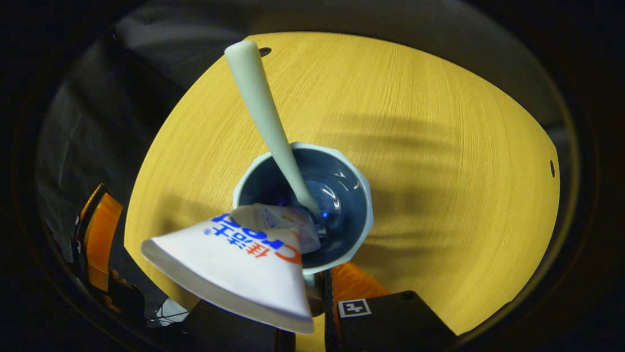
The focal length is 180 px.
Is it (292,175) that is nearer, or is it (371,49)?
(292,175)

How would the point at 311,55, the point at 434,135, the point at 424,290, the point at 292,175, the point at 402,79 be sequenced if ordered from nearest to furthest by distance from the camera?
the point at 292,175
the point at 424,290
the point at 434,135
the point at 402,79
the point at 311,55

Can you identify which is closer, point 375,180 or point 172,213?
point 375,180

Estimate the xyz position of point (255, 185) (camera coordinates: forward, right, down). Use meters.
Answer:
(0.105, -0.035, 0.007)

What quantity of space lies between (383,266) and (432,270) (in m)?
0.067

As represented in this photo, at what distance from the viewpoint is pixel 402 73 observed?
0.221m

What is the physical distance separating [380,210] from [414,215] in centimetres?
4.0

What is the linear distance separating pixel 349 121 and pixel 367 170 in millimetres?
73

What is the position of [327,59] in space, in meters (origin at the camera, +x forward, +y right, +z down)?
(0.251, 0.028, -0.230)

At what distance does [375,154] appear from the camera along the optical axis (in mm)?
195

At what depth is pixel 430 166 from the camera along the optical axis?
0.180 metres

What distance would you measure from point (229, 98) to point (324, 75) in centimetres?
16.4

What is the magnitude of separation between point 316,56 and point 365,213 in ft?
1.034

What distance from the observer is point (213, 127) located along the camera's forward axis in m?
0.246

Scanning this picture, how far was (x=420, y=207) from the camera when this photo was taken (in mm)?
171

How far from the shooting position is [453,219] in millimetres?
158

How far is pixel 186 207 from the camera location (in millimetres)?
216

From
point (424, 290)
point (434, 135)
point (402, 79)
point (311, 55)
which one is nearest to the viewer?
point (424, 290)

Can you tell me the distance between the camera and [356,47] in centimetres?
25.3

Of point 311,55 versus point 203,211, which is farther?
point 311,55

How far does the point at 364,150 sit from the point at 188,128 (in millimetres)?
298

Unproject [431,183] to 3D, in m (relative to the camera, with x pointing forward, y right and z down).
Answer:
(0.175, 0.138, 0.010)

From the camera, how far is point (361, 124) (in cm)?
20.8
